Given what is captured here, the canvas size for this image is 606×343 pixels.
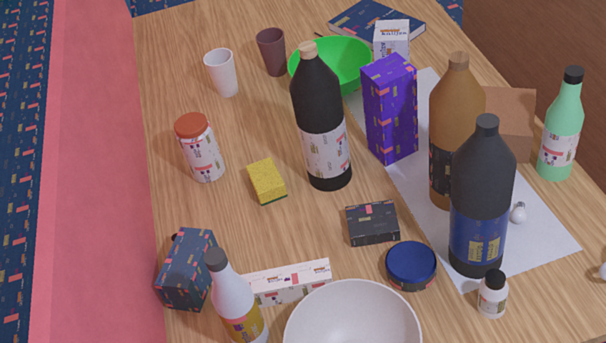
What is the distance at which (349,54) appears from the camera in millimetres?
1393

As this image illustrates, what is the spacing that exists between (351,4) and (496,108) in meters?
0.623

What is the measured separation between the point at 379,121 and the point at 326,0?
67.2 centimetres

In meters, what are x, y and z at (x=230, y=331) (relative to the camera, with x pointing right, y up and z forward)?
(-0.110, -0.241, 0.893)

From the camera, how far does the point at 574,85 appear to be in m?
0.945

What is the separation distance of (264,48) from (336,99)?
1.366 ft

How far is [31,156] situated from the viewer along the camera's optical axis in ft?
8.313

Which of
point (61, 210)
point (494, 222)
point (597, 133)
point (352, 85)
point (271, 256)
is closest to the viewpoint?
point (61, 210)

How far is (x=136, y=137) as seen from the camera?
126.3 cm

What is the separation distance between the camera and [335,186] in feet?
3.755

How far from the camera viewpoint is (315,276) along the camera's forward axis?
968mm

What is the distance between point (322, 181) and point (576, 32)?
78.1 cm

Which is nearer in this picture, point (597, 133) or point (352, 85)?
point (352, 85)

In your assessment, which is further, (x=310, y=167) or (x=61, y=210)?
(x=310, y=167)

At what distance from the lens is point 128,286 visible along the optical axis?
2.799ft

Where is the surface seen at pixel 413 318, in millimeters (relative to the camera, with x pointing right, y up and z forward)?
(161, -214, 860)

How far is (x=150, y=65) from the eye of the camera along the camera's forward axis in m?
1.556

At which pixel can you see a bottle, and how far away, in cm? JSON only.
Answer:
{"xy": [451, 123], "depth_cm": 92.1}
